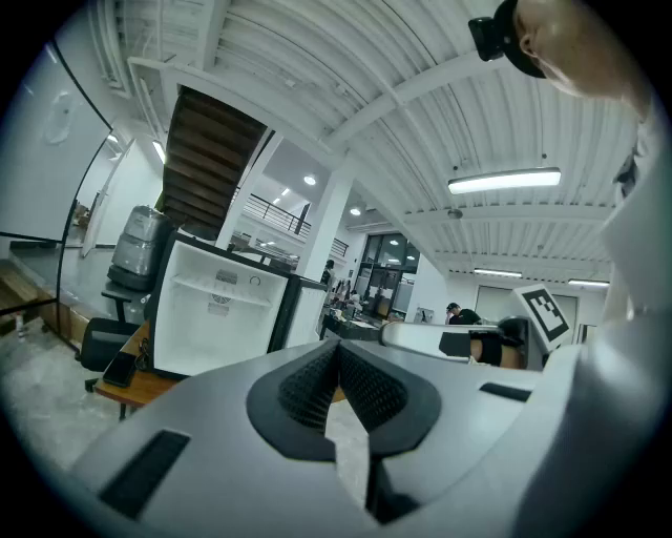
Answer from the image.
Prompt: How far off is point (x=364, y=145) from whoever took this picture?
(A) 15.4 ft (B) 7.4 ft (C) 10.7 ft (D) 5.1 ft
Response: D

Prompt: How far off is the thin white shelf at (x=216, y=291) from whoever took this picture?
(A) 1.4 ft (B) 2.9 ft
Response: A

Prompt: How far off is point (x=452, y=276) from whoever took this picture?
(A) 14.1 ft (B) 69.9 ft (C) 41.0 ft (D) 24.1 ft
Response: A

